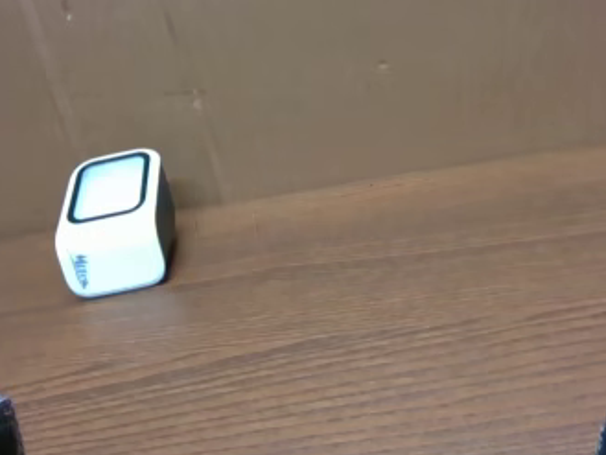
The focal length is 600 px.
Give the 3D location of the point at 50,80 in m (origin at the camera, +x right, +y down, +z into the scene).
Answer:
(-0.261, -0.152, 0.613)

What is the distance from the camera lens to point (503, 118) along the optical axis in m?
0.590

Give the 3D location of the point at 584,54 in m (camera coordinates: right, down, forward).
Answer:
(0.265, -0.163, 0.555)

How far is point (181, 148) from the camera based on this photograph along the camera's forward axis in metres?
0.635

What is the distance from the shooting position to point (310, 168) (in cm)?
63.3

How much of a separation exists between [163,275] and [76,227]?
84 millimetres

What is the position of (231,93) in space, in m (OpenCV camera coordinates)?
(-0.073, -0.136, 0.602)

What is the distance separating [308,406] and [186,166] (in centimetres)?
35.9

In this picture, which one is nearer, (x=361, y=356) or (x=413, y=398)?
(x=413, y=398)

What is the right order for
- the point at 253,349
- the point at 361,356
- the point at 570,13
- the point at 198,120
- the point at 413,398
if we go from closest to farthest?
1. the point at 413,398
2. the point at 361,356
3. the point at 253,349
4. the point at 570,13
5. the point at 198,120

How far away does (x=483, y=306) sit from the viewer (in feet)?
1.325

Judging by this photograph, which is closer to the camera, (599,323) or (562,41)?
(599,323)

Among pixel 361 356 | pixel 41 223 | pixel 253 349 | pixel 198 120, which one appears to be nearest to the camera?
pixel 361 356

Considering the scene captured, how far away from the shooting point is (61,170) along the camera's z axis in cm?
66.0

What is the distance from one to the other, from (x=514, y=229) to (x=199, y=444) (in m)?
0.294

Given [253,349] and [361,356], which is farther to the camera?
[253,349]

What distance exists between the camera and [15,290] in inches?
22.57

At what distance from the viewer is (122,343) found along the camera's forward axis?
45.8 cm

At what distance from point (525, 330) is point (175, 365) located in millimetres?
234

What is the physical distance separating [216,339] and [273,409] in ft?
0.295

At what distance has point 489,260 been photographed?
449 mm

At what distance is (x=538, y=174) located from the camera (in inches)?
21.99
